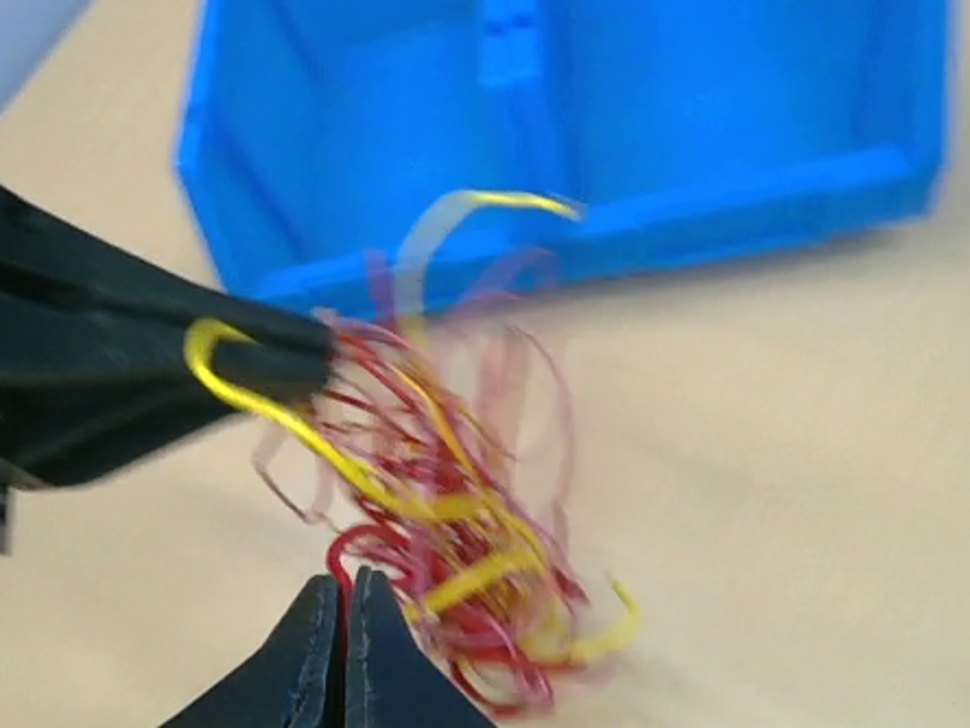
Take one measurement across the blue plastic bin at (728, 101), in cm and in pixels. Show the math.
True size: about 30.6 cm
Opposite edges: (182, 133), (944, 133)
Apparent size = 944 - 182 = 762 px
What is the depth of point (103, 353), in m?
0.184
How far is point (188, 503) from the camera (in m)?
0.445
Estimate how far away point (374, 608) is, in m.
0.122
